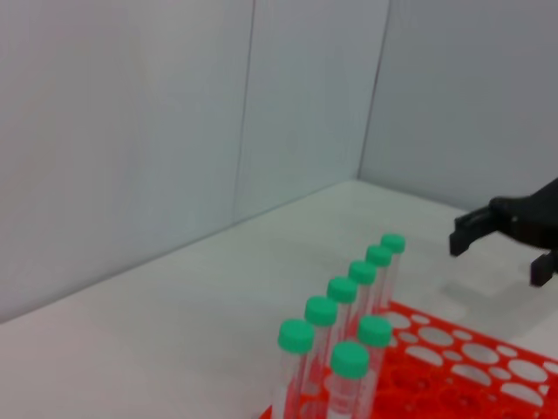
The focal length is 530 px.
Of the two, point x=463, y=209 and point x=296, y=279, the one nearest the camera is point x=296, y=279.
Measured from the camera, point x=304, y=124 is 82.1cm away.
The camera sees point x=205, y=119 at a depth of 63.3cm.
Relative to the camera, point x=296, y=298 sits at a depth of 57.6cm.
